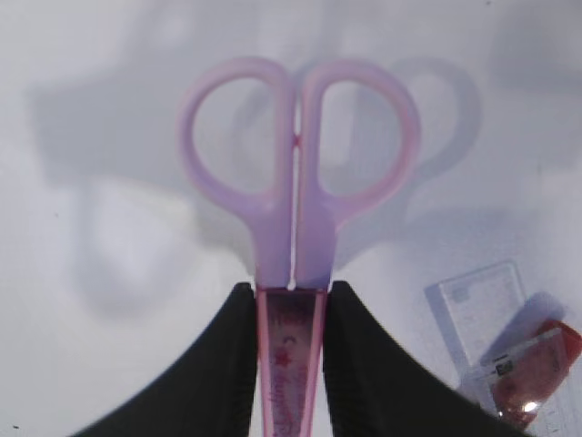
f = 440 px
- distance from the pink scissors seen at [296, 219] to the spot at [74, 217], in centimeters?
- approx 6.7 centimeters
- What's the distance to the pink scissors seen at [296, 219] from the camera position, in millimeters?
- It's 127 millimeters away.
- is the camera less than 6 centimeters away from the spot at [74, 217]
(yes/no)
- no
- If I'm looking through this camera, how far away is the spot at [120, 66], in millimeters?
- It's about 118 millimeters away.
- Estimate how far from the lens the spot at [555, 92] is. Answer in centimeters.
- That's 12.5 centimeters.
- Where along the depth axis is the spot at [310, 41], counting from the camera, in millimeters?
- Roughly 118 millimeters.
